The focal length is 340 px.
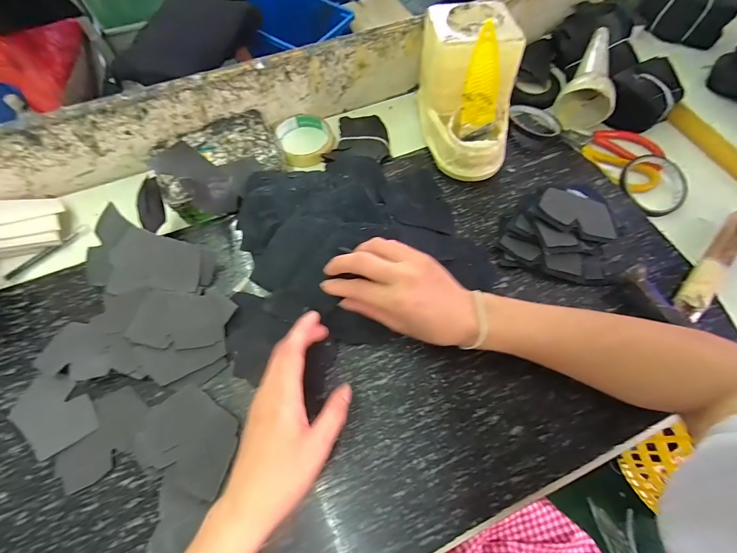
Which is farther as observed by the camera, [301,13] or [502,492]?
[301,13]

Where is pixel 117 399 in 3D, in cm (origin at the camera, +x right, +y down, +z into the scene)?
(-24.1, 11.9, 32.5)

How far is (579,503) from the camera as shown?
0.941m

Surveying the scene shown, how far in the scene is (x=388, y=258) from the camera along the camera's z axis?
283 millimetres

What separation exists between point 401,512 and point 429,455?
5.1cm

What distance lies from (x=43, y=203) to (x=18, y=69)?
1.258 meters

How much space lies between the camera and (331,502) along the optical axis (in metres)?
0.292

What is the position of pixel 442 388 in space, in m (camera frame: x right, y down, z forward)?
(0.072, 0.109, 0.329)

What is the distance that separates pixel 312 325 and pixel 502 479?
21.5cm

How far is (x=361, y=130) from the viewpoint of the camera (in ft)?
1.612

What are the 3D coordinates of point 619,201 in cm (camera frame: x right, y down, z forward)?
(30.7, -9.1, 41.4)

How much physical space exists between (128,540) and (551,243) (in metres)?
0.481

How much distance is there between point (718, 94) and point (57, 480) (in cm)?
94.5

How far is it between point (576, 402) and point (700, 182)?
40.6cm

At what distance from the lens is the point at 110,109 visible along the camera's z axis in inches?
15.42

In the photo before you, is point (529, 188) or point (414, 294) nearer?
point (414, 294)

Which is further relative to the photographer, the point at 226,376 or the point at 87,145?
the point at 87,145

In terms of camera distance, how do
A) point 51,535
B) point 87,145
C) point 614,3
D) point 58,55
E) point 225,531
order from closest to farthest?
point 225,531
point 51,535
point 87,145
point 614,3
point 58,55

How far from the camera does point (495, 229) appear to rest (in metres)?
0.402

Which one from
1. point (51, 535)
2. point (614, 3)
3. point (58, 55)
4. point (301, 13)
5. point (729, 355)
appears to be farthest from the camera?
point (58, 55)

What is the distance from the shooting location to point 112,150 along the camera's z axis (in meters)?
0.430

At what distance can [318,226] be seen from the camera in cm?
33.8

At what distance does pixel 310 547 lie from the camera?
10.95 inches
